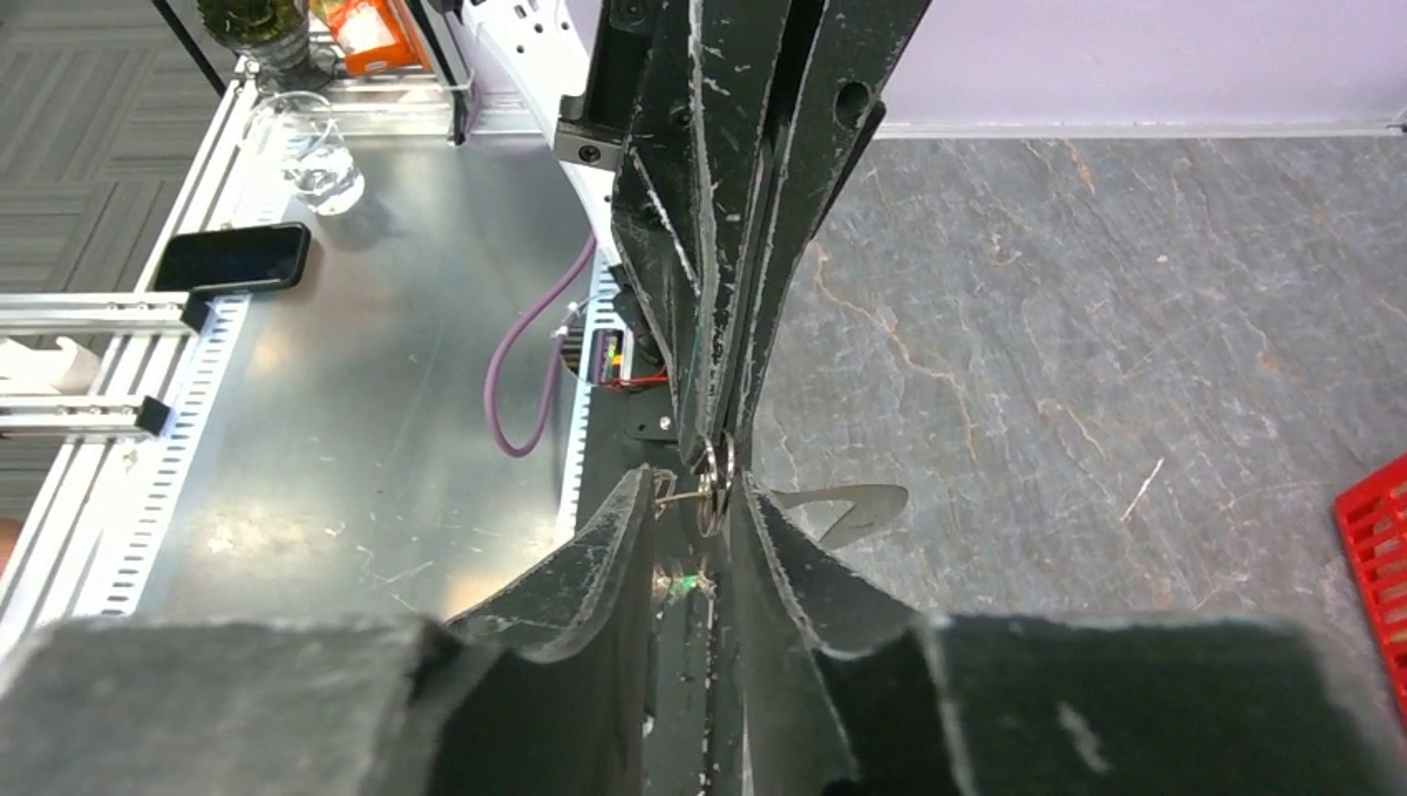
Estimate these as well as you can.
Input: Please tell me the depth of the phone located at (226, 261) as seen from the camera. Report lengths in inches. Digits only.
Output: 27.6
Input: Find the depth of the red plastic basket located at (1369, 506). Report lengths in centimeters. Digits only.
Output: 50.8
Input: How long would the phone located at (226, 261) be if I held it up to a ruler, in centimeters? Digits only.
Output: 15.3
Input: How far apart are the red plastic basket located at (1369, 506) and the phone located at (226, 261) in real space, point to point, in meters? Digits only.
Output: 0.991
